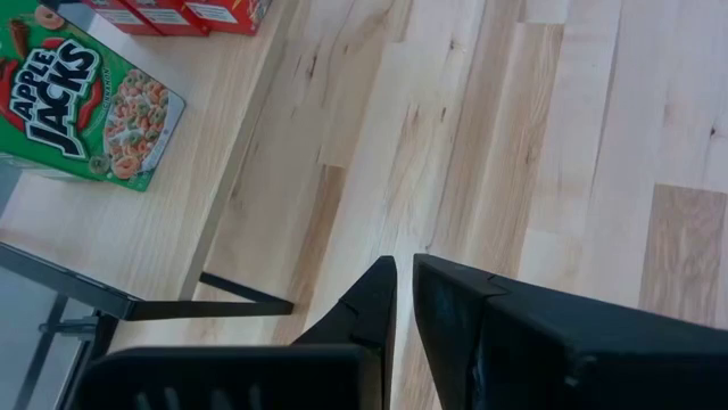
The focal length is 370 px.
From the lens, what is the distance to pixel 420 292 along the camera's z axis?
0.090 meters

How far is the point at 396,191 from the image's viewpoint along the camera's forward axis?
36.0 centimetres

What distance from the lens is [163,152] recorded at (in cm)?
25.8

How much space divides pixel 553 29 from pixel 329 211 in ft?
0.922

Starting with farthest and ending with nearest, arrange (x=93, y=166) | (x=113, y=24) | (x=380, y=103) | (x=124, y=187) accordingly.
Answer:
(x=380, y=103) → (x=113, y=24) → (x=124, y=187) → (x=93, y=166)

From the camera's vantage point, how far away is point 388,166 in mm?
369

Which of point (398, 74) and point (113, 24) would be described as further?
point (398, 74)

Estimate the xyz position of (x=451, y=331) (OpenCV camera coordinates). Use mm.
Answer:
(16, 23, 69)

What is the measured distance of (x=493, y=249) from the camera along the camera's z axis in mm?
319

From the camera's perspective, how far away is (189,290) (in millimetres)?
230

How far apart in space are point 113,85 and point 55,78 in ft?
0.092

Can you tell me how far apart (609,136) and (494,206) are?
0.113 meters

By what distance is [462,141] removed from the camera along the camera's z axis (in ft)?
1.154

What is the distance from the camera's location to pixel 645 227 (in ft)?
0.946

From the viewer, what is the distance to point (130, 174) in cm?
24.1

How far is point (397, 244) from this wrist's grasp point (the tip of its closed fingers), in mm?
238

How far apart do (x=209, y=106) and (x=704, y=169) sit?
1.241ft

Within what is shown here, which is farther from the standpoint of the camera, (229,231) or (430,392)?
(229,231)

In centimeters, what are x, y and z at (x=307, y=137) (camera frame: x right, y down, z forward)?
(-6.6, -7.8, 40.7)

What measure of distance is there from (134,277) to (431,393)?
24.2cm

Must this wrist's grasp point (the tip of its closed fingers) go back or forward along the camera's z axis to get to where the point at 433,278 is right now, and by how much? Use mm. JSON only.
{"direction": "back", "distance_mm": 27}

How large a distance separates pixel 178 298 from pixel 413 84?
0.293 m

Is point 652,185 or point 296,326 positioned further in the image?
point 296,326

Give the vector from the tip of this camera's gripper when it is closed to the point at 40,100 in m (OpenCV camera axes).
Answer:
(-0.179, -0.074, 0.078)

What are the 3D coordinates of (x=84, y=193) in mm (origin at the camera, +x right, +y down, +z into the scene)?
(-210, -11, 270)

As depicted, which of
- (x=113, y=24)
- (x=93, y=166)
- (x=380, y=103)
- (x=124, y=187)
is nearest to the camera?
(x=93, y=166)

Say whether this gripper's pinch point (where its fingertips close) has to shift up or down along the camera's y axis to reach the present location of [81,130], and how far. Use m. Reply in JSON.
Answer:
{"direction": "up", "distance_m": 0.063}
